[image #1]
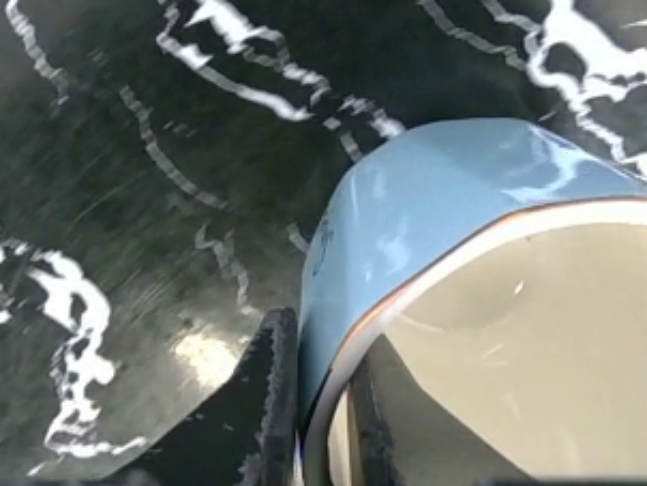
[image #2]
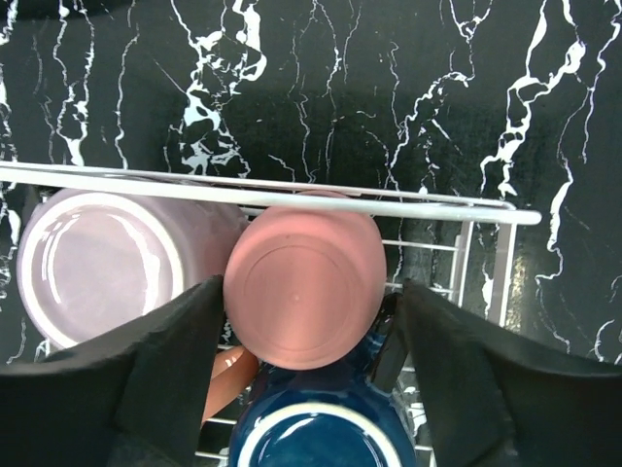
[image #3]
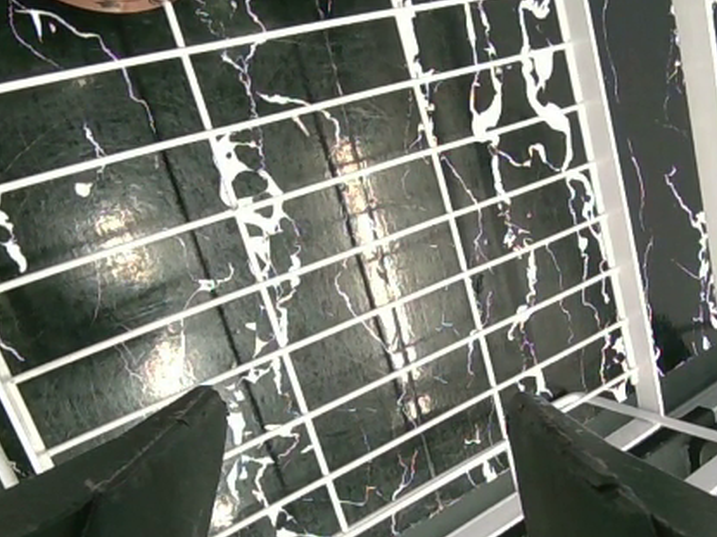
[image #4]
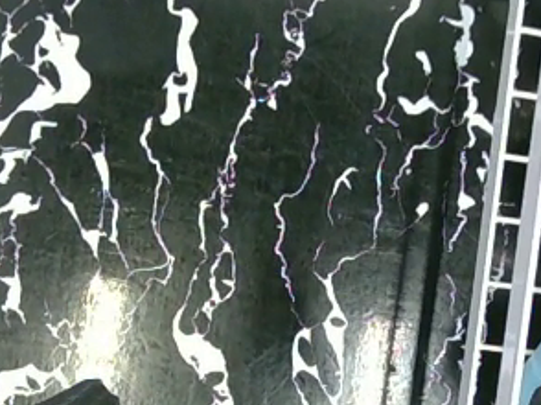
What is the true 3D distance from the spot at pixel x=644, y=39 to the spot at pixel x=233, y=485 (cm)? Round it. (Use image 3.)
I get 33cm.
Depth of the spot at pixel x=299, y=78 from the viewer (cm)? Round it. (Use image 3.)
Looks like 29cm.
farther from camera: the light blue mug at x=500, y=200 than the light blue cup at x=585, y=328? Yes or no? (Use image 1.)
No.
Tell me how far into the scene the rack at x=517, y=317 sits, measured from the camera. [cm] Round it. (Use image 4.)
Approximately 22cm.
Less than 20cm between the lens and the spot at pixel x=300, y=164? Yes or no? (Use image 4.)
No.
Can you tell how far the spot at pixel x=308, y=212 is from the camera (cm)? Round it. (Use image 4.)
Roughly 33cm from the viewpoint.
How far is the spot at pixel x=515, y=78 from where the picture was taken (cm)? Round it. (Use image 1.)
Looks like 22cm.
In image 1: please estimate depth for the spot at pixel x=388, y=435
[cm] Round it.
Roughly 9cm from the viewpoint.
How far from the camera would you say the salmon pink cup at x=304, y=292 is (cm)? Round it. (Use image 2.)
It's 13cm away.
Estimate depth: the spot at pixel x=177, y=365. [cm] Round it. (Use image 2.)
About 10cm from the camera.
